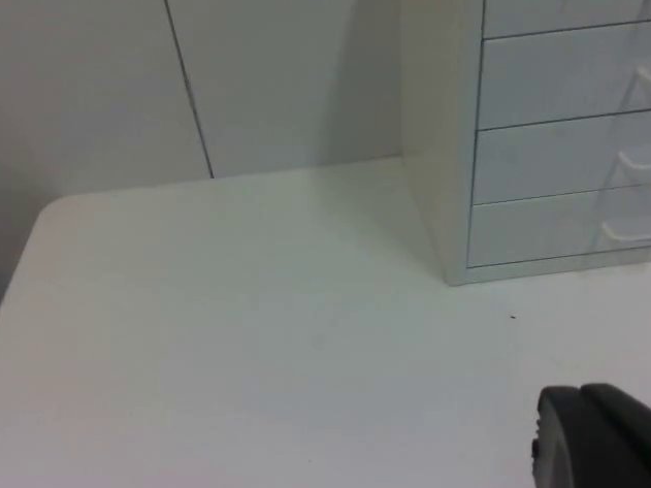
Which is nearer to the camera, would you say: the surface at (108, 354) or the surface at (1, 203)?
the surface at (108, 354)

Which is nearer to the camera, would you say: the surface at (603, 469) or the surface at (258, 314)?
the surface at (603, 469)

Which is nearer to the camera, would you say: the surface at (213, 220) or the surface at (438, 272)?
the surface at (438, 272)

